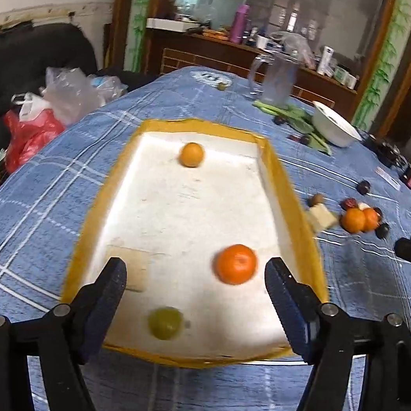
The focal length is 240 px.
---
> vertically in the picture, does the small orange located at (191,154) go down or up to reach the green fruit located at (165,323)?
down
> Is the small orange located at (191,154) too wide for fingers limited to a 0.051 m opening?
no
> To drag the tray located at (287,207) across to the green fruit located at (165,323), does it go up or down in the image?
down
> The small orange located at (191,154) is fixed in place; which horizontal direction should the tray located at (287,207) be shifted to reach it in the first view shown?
left
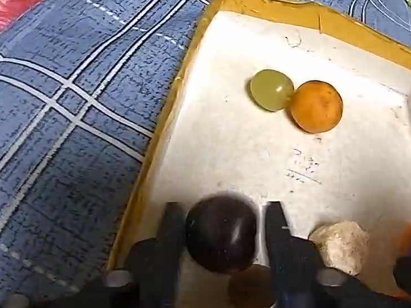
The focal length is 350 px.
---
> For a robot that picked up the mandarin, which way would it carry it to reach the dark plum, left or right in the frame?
left
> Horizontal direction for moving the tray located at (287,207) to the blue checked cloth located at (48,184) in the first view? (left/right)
left
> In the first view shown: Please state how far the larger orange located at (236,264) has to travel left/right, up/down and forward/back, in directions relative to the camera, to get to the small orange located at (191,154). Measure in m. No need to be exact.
0.04 left; 0.11 up; 0.11 forward
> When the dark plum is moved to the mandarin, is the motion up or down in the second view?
up
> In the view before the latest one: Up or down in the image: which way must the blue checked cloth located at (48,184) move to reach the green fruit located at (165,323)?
down
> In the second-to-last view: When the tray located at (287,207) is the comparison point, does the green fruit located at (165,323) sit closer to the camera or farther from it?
closer
